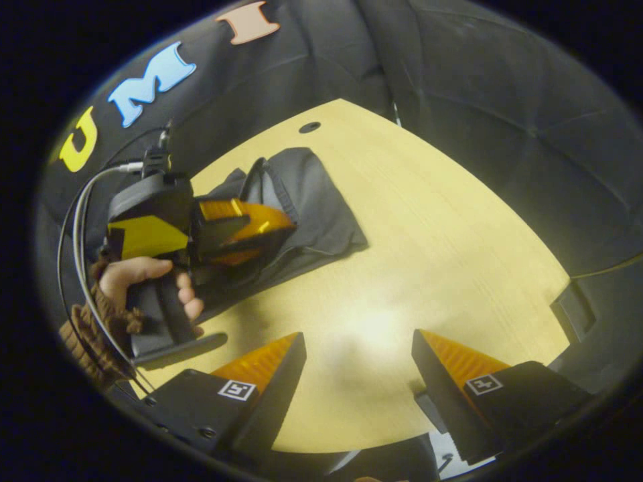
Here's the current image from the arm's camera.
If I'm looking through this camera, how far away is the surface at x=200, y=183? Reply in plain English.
The surface at x=200, y=183 has a depth from the camera of 18.0 in.
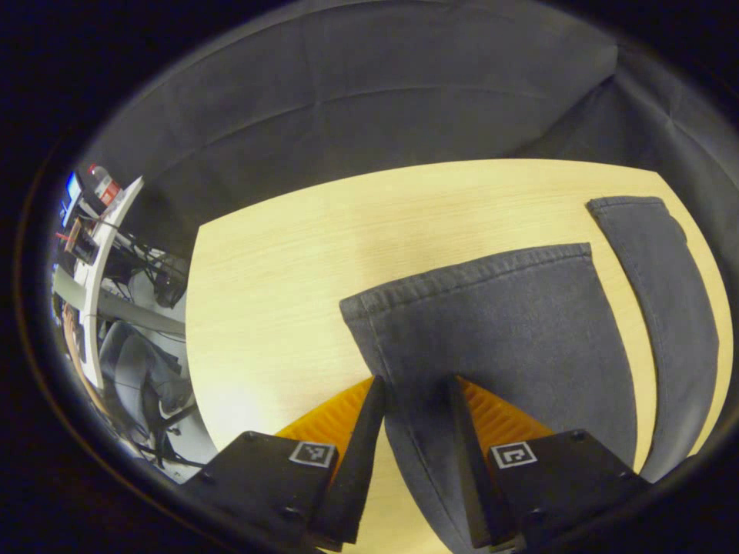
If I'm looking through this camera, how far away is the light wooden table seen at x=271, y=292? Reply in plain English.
The light wooden table seen at x=271, y=292 has a depth from the camera of 8.0 in.
